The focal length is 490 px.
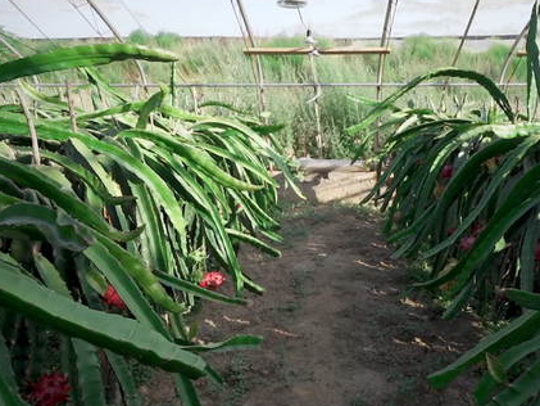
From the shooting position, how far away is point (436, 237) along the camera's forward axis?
6.38ft

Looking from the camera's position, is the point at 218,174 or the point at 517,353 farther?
the point at 218,174

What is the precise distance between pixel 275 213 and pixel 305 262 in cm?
114

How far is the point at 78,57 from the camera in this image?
0.76m

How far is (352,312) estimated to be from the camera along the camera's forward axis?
216cm

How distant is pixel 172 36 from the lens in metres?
11.8

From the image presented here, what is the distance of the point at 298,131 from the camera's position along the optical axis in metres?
5.67

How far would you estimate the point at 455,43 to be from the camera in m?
10.8

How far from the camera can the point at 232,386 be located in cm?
169

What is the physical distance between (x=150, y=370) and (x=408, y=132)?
1.56 meters

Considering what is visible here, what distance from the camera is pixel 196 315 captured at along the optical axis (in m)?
2.19

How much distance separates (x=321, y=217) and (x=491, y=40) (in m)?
10.2

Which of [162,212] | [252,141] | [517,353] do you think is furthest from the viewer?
[252,141]

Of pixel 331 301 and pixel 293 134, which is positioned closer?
pixel 331 301

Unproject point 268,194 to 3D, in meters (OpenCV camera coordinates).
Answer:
(0.00, -0.05, 3.06)

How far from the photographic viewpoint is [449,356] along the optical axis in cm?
176

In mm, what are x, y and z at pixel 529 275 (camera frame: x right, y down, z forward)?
(599, 168, 1072)

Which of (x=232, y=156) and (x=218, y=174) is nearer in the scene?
(x=218, y=174)

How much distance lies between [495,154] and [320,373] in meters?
0.97

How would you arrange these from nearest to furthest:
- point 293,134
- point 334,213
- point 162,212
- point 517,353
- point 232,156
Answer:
point 517,353 < point 162,212 < point 232,156 < point 334,213 < point 293,134

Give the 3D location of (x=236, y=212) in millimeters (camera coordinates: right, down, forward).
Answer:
(-159, 47, 2396)

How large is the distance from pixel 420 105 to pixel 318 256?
288cm

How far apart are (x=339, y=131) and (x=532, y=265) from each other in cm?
449
